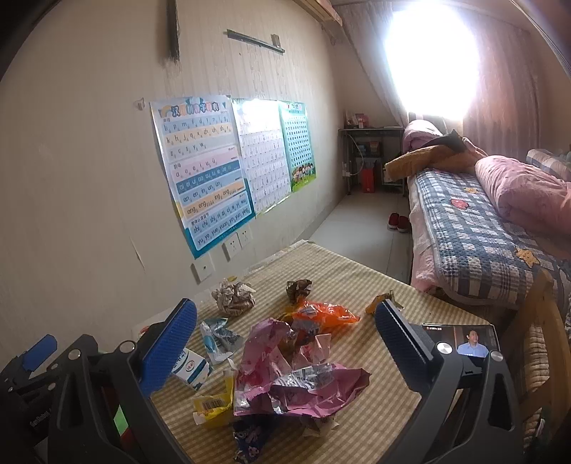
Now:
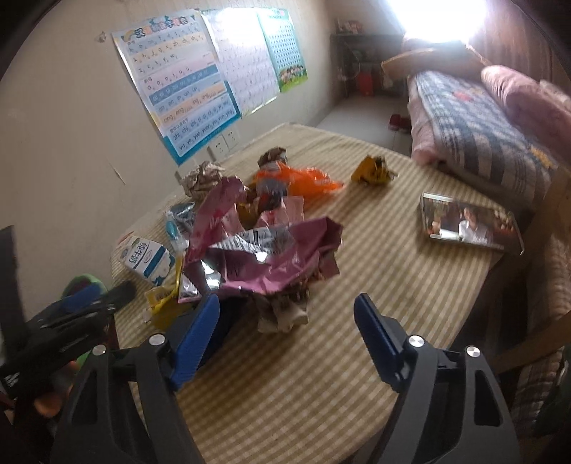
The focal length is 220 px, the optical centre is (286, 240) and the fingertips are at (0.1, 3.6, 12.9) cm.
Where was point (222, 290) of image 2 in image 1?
[286, 415]
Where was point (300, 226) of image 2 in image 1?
[340, 371]
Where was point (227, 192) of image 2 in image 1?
[277, 335]
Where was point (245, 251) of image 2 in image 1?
[300, 387]
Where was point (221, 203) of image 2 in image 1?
[271, 342]
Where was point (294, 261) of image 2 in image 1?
[337, 395]
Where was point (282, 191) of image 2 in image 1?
[315, 330]
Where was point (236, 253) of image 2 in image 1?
[293, 388]
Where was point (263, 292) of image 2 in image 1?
[318, 416]
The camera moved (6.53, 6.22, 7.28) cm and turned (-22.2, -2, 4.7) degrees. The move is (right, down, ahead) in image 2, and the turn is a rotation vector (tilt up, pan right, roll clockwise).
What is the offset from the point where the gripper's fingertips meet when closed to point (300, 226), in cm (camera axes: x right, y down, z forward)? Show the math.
Same point in image 1: (340, 371)
Lens distortion: too large to triangulate
Depth by eye ~ 16.9 cm
Right of the camera = (x - centre x) * depth / focal length = (300 - 286) * 16.9 / 220 = 1.1 cm
Down from the camera = (y - centre y) * depth / focal length = (226 - 240) * 16.9 / 220 = -1.1 cm
From the fingertips = (right, down, depth) - fingertips = (1.1, -1.1, 16.9) - (0.1, 3.6, 12.9) = (1.0, -4.7, 4.0) cm
Between the fingers? no
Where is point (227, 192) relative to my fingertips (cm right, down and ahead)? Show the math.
Same point in image 1: (277, 335)
Lens distortion: small
With the camera's turn undone = (277, 335) rotated by (22.2, 2, -4.7) degrees = (289, 245)
Parallax in x = 289 - 227 = 62 px
Pixels from centre = 289 - 286 = 3 px
Depth = (focal length * move right - pixels from centre * move ahead) / parallax = (220 * 6.53 - 3 * 7.28) / 62 = (1436.6 - 21.84) / 62 = 1414.76 / 62 = 22.8 cm
Right of the camera ~ -6.4 cm
Down from the camera ~ -5.2 cm
From the fingertips = (right, down, depth) - fingertips = (-6.4, -5.2, 22.8) - (0.1, 3.6, 12.9) = (-6.5, -8.8, 9.9) cm
Between the fingers? no
